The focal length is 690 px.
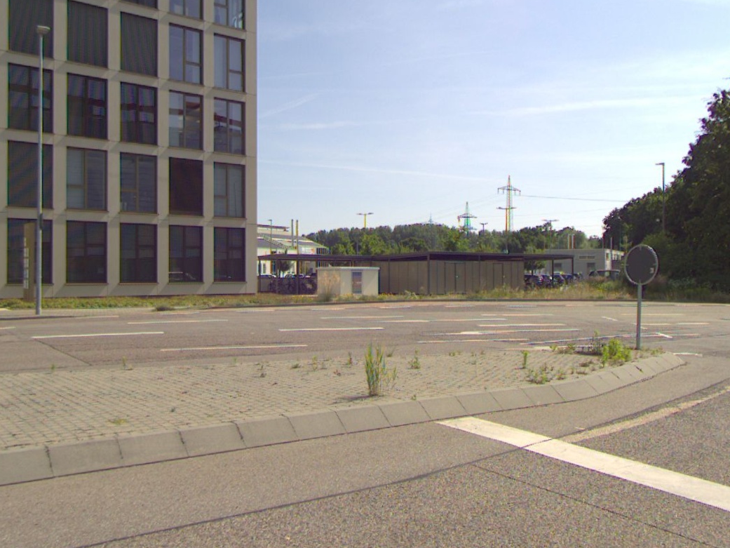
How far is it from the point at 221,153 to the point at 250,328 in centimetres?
2468

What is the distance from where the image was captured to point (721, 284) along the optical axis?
137 ft

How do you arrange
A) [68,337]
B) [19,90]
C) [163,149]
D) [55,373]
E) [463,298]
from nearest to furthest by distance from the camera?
[55,373] → [68,337] → [463,298] → [19,90] → [163,149]

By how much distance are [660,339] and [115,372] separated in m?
10.8

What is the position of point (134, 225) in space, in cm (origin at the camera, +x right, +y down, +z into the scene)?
(-1217, -242, 3545)

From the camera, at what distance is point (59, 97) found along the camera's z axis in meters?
32.7

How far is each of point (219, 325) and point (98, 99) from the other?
2264cm

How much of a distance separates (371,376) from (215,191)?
33.2m

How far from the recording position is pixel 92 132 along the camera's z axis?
111ft

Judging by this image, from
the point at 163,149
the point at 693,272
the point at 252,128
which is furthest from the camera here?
the point at 693,272

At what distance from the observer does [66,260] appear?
33246 mm

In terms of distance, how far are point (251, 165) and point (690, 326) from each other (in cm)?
2748

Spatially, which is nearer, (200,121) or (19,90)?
(19,90)

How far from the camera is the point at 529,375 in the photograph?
7.95 metres

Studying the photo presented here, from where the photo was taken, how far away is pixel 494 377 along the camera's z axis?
753 centimetres

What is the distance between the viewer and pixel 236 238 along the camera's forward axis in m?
39.4

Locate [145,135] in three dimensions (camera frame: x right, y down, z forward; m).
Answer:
(-11.73, -7.10, 35.89)

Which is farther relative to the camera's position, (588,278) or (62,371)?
(588,278)

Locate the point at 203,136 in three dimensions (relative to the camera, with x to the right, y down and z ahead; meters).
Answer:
(-9.03, -7.33, 37.73)

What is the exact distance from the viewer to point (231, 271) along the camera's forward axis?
129ft

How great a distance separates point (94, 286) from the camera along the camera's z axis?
3387cm

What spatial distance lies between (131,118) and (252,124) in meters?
7.32

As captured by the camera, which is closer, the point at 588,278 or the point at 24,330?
the point at 24,330
